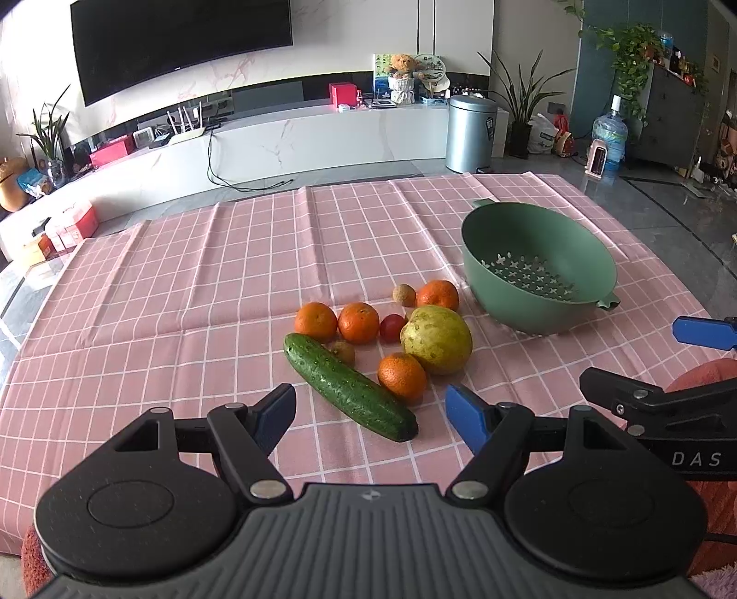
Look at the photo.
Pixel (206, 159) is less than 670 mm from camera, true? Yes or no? No
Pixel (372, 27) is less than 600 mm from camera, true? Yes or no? No
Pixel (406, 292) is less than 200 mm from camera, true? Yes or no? No
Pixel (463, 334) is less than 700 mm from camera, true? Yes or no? Yes
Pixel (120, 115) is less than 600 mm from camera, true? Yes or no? No
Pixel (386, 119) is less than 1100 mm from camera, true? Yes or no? No
